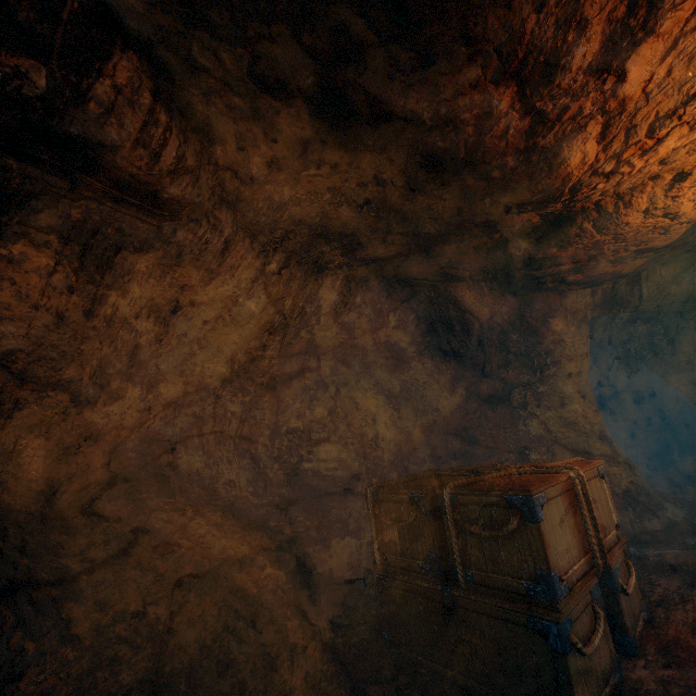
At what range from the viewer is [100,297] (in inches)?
132

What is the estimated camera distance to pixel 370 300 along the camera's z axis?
6684mm

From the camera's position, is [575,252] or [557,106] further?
[575,252]

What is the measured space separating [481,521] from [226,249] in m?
4.04

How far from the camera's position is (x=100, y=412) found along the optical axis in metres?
3.92

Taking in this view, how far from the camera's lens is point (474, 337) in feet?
25.2

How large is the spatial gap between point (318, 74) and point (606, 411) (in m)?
18.6

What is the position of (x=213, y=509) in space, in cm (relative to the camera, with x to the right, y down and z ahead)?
(-165, 198, 427)

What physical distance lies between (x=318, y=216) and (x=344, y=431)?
3.95 metres

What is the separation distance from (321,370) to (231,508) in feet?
9.29

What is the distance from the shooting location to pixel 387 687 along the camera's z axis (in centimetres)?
329

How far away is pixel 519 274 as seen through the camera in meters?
6.54

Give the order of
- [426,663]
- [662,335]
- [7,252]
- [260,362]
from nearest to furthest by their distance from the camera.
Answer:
1. [7,252]
2. [426,663]
3. [260,362]
4. [662,335]

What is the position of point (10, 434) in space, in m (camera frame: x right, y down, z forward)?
(-3.37, 0.86, 3.47)

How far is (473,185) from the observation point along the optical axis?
11.5ft

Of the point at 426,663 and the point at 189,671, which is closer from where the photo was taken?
the point at 189,671

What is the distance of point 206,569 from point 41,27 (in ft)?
14.8

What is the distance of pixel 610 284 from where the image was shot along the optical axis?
7504mm

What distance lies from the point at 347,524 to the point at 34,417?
489cm

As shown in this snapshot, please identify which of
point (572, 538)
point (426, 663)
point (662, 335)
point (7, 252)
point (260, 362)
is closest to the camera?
point (7, 252)

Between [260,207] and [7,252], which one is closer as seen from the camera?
[7,252]

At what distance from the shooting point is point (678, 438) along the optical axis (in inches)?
609

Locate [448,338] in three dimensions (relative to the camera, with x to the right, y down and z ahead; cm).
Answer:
(222, -20, 770)
